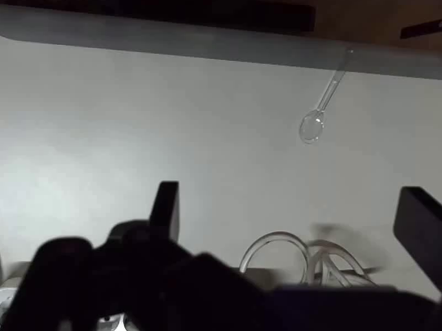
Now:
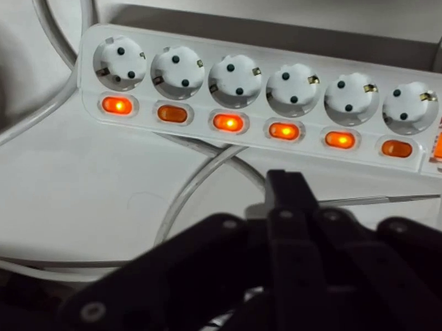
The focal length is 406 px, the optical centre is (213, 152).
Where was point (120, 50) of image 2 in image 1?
hidden
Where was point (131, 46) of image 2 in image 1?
hidden
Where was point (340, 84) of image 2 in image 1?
hidden
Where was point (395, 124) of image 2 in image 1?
hidden
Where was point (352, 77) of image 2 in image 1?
hidden
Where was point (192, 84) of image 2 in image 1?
hidden
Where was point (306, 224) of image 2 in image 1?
on the gripper
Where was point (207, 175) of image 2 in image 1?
out of view
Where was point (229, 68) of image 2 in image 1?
hidden
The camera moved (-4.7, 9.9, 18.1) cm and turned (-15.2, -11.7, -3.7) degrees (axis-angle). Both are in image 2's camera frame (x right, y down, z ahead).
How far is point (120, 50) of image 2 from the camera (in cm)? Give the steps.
Match in image 1: hidden, so can't triangulate
Estimated depth ≈ 30.5 cm
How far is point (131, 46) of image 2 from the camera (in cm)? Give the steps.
Match in image 1: hidden, so can't triangulate
Estimated depth ≈ 29.9 cm
